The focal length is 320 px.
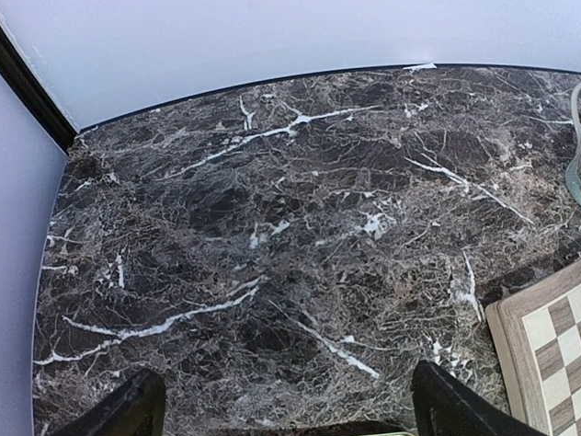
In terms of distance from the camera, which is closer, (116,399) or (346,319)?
(116,399)

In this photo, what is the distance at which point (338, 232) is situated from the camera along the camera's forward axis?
0.300 meters

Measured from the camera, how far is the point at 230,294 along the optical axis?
0.916 ft

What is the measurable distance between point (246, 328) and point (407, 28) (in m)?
0.450

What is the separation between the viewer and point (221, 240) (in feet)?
1.006

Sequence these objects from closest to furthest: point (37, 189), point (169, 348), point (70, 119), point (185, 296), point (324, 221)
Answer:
1. point (169, 348)
2. point (185, 296)
3. point (324, 221)
4. point (37, 189)
5. point (70, 119)

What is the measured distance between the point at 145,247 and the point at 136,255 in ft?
0.043

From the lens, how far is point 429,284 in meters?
0.267

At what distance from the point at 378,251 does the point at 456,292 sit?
8.6cm

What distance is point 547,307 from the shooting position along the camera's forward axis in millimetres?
211

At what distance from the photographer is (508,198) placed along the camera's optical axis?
0.987ft

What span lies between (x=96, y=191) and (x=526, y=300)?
48.9 centimetres

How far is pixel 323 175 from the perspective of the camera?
13.14 inches

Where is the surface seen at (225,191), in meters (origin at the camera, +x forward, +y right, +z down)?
(0.335, -0.070, -0.028)

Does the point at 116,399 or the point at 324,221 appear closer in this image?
the point at 116,399

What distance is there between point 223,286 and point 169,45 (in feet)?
1.080

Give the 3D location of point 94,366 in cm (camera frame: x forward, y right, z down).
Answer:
(25.0, -19.6, 14.9)

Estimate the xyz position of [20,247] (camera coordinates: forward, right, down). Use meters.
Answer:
(0.322, -0.371, 0.041)

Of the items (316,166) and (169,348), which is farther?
(316,166)

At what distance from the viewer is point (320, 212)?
0.313 meters

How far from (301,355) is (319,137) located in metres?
0.238

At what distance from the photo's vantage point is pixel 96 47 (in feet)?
1.102

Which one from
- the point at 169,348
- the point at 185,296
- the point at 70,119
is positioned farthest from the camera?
the point at 70,119
